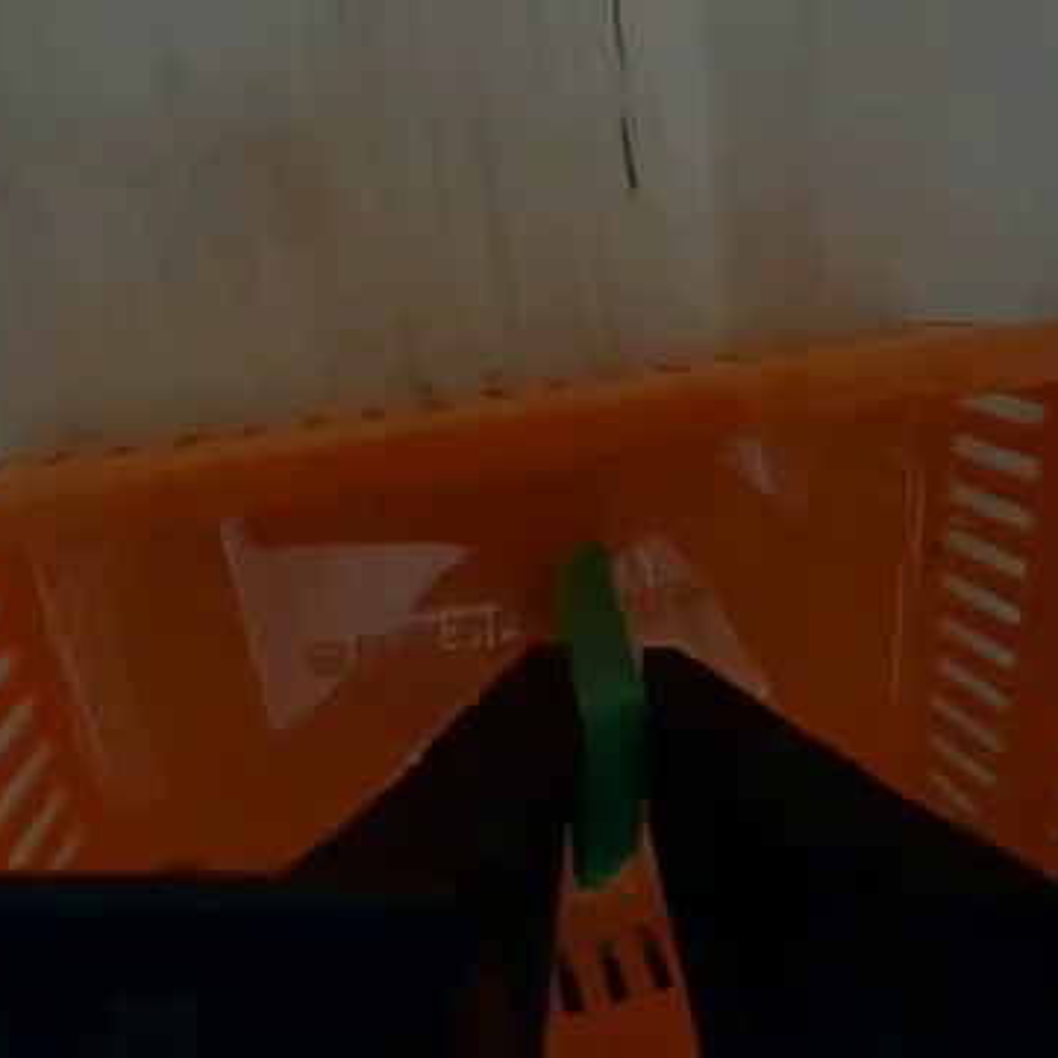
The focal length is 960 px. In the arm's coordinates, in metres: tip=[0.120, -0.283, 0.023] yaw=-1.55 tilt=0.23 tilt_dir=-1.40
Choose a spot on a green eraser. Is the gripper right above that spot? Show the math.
Green eraser: pixel (598, 706)
Where the gripper would land: (555, 607)
Offset right in the picture ≈ -0.007 m, ignoring height (the point only appears right of the landing spot because of the viewpoint)
Offset up in the picture ≈ 0.006 m, ignoring height (the point only appears below the landing spot because of the viewpoint)
Picture right, in the arm's axes = (cos(yaw), sin(yaw)) = (cos(-1.55), sin(-1.55)) = (0.021, -1.000)
Picture up, in the arm's axes = (-sin(yaw), cos(yaw)) = (1.000, 0.021)
Move = offset right * picture right + offset up * picture up = -0.007 * (0.021, -1.000) + 0.006 * (1.000, 0.021) = (0.006, 0.007) m
Target = tip + move = (0.120, -0.283) + (0.006, 0.007) = (0.126, -0.276) m
Length of the move = sqrt(0.006^2 + 0.007^2) = 0.009 m
Lined up (within 0.02 m)? 0.009 < 0.02, so yes
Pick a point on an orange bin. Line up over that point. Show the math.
Orange bin: pixel (997, 504)
Where the gripper would land: (555, 607)
Offset right in the picture ≈ 0.055 m
Offset up in the picture ≈ 0.017 m
Picture right, in the arm's axes = (cos(yaw), sin(yaw)) = (cos(-1.55), sin(-1.55)) = (0.021, -1.000)
Picture up, in the arm's axes = (-sin(yaw), cos(yaw)) = (1.000, 0.021)
Move = offset right * picture right + offset up * picture up = 0.055 * (0.021, -1.000) + 0.017 * (1.000, 0.021) = (0.018, -0.055) m
Target = tip + move = (0.120, -0.283) + (0.018, -0.055) = (0.138, -0.338) m
Length of the move = sqrt(0.018^2 + (-0.055)^2) = 0.058 m
Lined up to begin with (within 0.02 m)? 0.058 >= 0.02, so no
